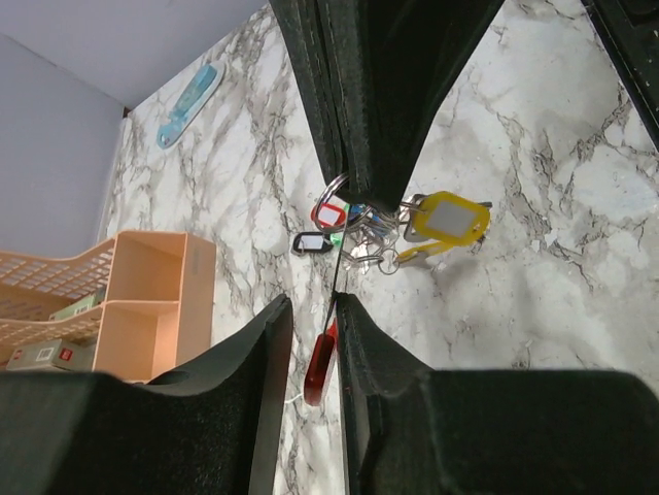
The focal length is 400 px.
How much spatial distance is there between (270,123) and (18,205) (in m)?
0.428

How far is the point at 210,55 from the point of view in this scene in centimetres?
65.9

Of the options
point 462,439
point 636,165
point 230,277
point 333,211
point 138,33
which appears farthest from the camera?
point 138,33

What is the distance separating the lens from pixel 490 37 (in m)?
0.355

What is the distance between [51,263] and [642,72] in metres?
0.622

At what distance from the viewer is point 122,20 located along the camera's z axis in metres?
0.657

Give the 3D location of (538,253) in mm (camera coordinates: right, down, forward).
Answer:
(140, 0, 275)

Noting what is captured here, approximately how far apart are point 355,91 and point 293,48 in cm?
1.9

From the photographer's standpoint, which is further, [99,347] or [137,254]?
[137,254]

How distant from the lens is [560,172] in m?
0.284

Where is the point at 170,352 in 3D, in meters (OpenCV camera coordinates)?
(-0.175, 0.106, 0.432)

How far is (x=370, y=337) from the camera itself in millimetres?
98

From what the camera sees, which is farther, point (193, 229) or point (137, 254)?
point (193, 229)

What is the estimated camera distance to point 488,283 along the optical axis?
0.945 feet

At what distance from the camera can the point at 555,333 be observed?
0.834 ft

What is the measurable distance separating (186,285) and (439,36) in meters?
0.388

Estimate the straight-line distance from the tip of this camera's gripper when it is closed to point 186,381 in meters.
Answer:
0.081

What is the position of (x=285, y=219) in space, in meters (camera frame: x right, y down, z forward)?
(-0.050, -0.036, 0.430)

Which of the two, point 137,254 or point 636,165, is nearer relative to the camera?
point 636,165

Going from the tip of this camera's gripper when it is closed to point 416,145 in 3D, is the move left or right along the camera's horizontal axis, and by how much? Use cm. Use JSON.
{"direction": "right", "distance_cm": 2.8}

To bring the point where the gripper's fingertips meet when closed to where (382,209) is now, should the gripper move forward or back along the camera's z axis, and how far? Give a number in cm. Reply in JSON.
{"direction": "back", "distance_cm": 4.8}

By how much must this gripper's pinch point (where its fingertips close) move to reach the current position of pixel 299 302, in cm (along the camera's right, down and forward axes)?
(-2.5, 2.8, 23.3)

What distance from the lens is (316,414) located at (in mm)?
333

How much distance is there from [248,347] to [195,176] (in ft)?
1.704

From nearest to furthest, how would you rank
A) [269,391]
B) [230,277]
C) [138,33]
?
[269,391], [230,277], [138,33]

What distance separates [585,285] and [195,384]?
0.261 metres

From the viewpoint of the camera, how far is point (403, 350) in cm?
9.2
